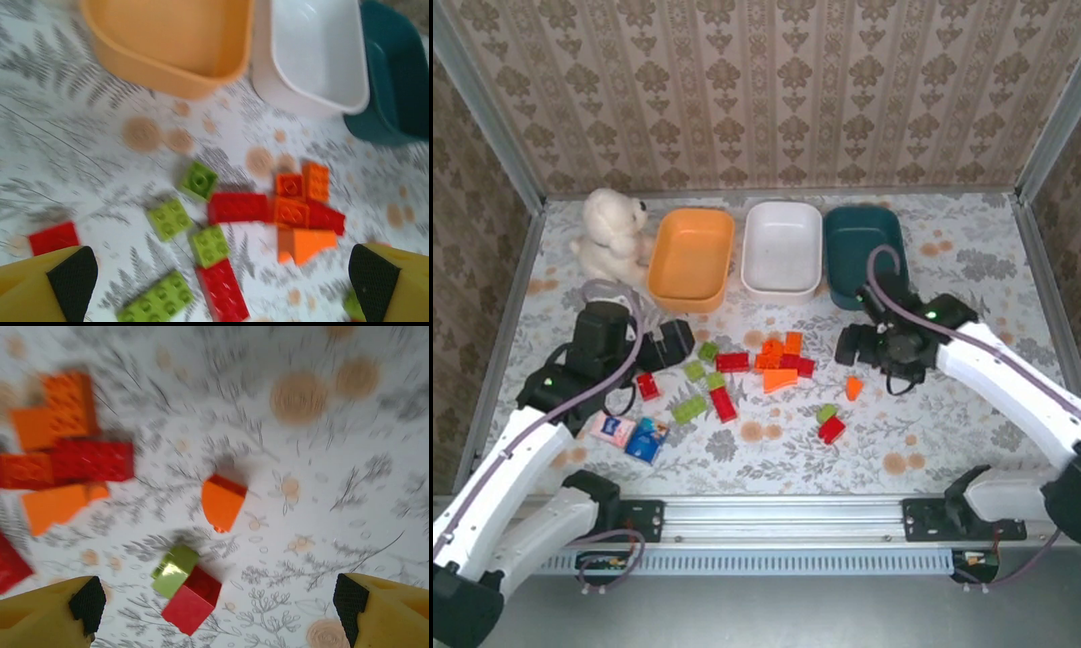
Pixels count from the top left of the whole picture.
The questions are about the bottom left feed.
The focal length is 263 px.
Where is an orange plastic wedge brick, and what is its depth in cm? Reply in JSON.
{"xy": [223, 504], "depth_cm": 18.5}
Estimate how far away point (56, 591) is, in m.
0.08
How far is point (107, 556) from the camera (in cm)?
25.0
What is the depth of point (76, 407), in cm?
20.2
